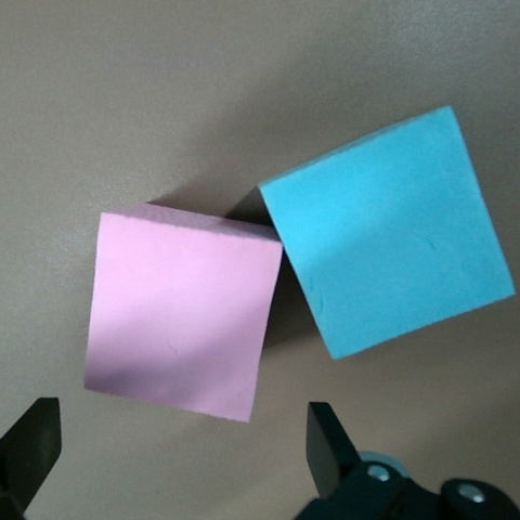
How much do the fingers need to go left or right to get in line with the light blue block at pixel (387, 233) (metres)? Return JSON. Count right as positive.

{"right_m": 0.064}

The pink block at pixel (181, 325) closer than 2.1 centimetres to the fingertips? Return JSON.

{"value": false}

